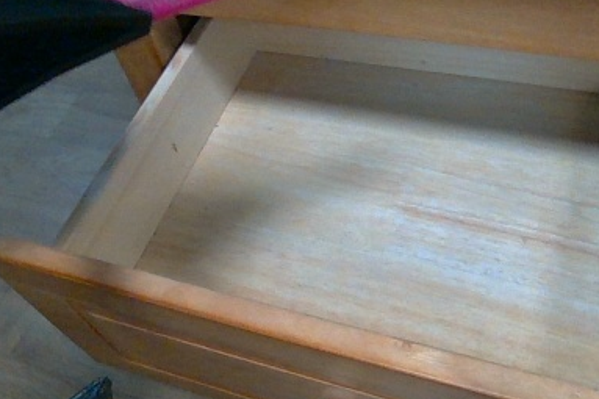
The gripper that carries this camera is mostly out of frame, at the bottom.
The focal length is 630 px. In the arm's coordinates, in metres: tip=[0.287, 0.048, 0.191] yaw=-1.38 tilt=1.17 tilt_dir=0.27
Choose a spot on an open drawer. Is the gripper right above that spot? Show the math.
Open drawer: at (322, 357)
Going straight down, the gripper lands: below the picture
Offset right in the picture ≈ -0.024 m
Offset up in the picture ≈ 0.079 m
Picture right, in the arm's axes = (cos(yaw), sin(yaw)) = (cos(-1.38), sin(-1.38)) = (0.190, -0.982)
Picture up, in the arm's axes = (-sin(yaw), cos(yaw)) = (0.982, 0.190)
Move = offset right × picture right + offset up × picture up = -0.024 × (0.190, -0.982) + 0.079 × (0.982, 0.190) = (0.073, 0.039) m
Goal = tip + move = (0.287, 0.048) + (0.073, 0.039) = (0.360, 0.087) m
Length of the move = √(0.073² + 0.039²) = 0.083 m
Lined up (within 0.02 m)? 0.083 ≥ 0.02, so no
